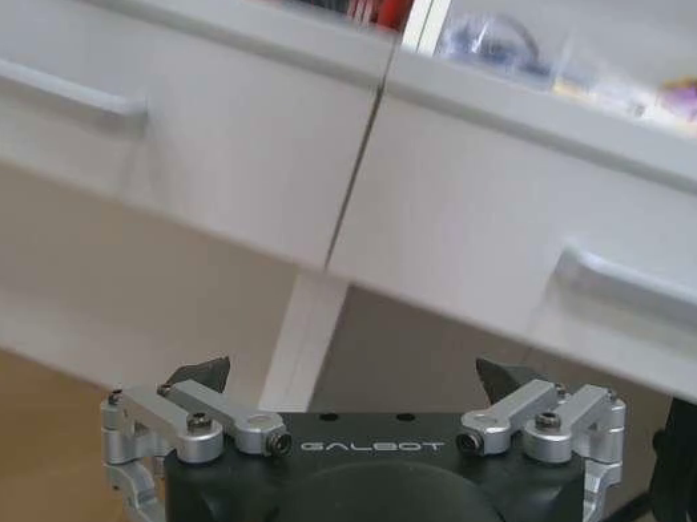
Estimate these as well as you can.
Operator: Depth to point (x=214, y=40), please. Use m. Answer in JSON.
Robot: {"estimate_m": 0.315}
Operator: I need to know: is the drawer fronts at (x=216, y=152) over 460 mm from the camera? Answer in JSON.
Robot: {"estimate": false}
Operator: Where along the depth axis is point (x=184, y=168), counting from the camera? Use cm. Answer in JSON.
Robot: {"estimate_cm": 34.2}
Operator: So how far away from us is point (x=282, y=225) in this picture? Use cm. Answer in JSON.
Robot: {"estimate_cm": 34.7}
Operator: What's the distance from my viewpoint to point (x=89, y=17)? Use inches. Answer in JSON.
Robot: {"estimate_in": 12.8}
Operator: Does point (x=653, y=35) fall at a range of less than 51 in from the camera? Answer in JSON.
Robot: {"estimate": true}
